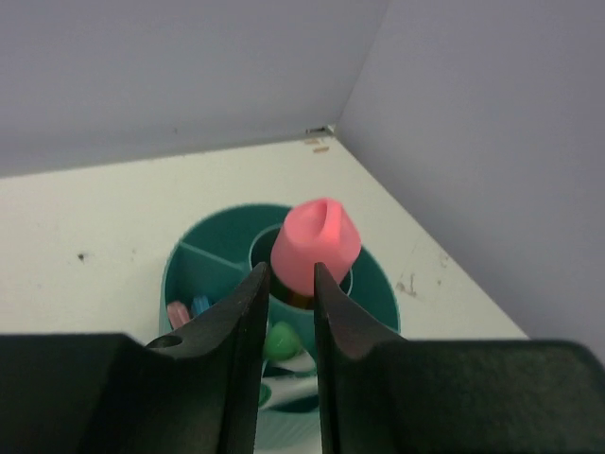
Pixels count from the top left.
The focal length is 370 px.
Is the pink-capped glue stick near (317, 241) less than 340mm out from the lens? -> yep
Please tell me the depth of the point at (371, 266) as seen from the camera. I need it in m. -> 0.266
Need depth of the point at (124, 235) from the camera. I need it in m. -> 0.326
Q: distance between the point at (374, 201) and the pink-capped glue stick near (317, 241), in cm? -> 32.2
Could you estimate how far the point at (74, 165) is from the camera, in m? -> 0.375
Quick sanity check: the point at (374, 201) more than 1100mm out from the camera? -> nope
